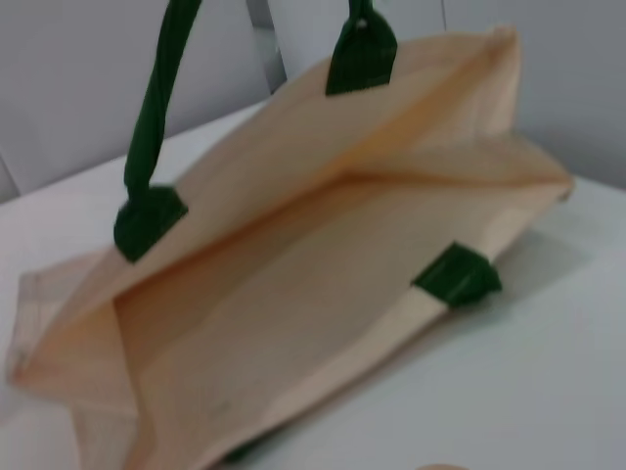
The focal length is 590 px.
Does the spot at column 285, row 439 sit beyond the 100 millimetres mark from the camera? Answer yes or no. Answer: yes
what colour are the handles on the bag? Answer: The handles are dark green.
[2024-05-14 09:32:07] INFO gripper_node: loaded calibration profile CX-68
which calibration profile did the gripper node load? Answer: CX-68
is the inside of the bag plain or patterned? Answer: plain, no pattern
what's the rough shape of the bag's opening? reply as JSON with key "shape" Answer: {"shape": "elongated, pointed at the ends"}
